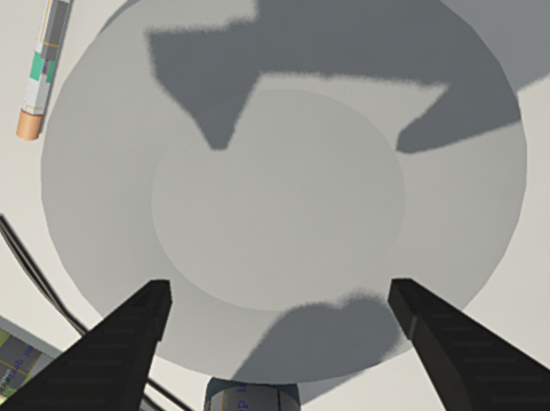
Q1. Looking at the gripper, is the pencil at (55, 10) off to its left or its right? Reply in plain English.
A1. Horizontally, the pencil at (55, 10) is offset from the gripper to the left.

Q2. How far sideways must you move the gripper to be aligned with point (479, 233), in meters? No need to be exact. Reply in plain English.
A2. The left/right displacement of point (479, 233) relative to the tool tip is 0.10 m right.

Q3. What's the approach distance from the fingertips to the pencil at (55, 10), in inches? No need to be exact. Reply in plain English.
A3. Only counting the approach direction, the pencil at (55, 10) is forward of the fingertip plane by 2 in.

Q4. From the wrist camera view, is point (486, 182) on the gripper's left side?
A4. No.

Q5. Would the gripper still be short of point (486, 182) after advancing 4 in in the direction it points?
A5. No.

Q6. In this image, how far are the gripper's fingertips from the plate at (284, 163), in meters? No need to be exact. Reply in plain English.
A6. Straight-line range from the fingertips to the plate at (284, 163): 0.06 m.

